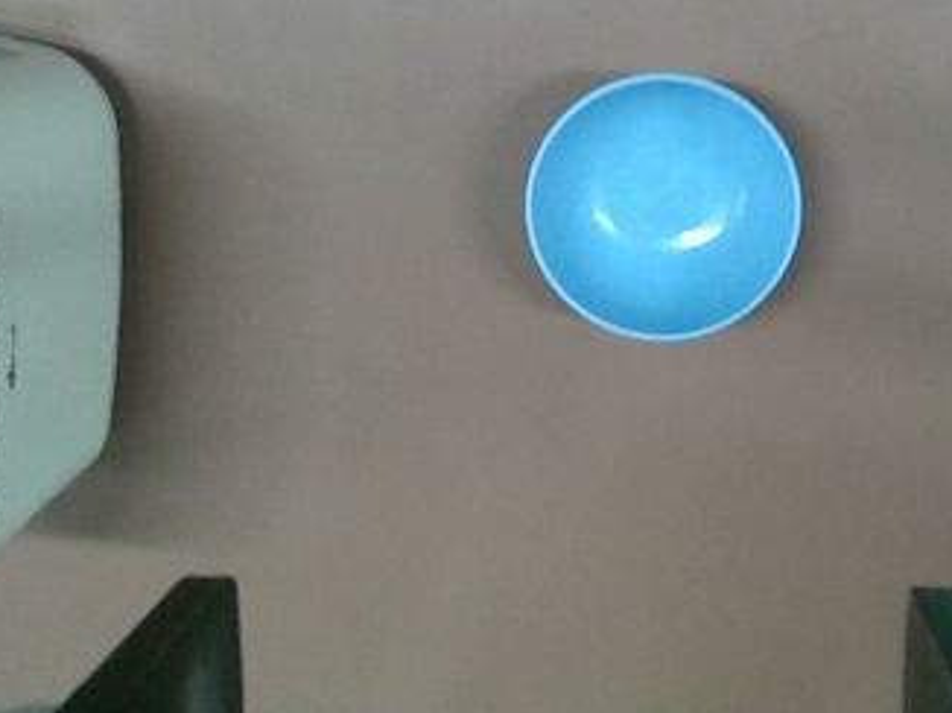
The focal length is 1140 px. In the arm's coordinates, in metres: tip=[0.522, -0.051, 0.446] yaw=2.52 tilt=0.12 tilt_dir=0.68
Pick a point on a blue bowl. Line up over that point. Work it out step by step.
Blue bowl: pixel (667, 206)
Going straight down, the gripper lands at: (651, 169)
Offset right in the picture ≈ 0.008 m
Offset up in the picture ≈ -0.020 m
Picture right, in the arm's axes = (cos(yaw), sin(yaw)) = (cos(2.52), sin(2.52)) = (-0.813, 0.582)
Picture up, in the arm's axes = (-sin(yaw), cos(yaw)) = (-0.582, -0.813)
Move = offset right × picture right + offset up × picture up = 0.008 × (-0.813, 0.582) + (-0.020) × (-0.582, -0.813) = (0.005, 0.021) m
Target = tip + move = (0.522, -0.051) + (0.005, 0.021) = (0.527, -0.030) m
Length of the move = √(0.005² + 0.021²) = 0.022 m
Lined up before the move (within 0.02 m)? 0.022 ≥ 0.02, so no
